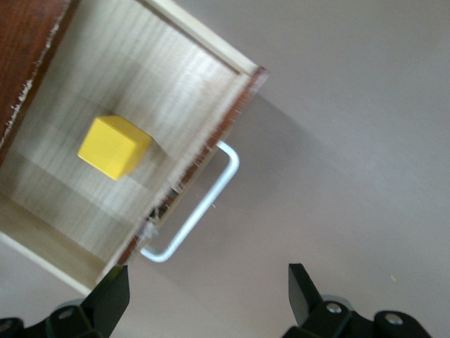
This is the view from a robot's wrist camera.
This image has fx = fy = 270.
If the handle were turned to face the block located at column 112, row 148, would it be facing to the left or right in the photo?
[A] left
[B] right
A
If paper is unrolled rightward across the image from beyond both, which of the handle or the block located at column 112, row 148 vanishes under it first?
[A] the block
[B] the handle
A
